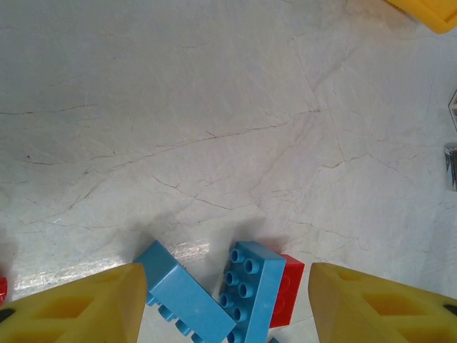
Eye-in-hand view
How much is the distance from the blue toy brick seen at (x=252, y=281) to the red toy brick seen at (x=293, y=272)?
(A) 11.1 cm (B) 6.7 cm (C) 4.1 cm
C
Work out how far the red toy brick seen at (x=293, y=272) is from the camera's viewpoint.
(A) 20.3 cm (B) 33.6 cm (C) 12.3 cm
A
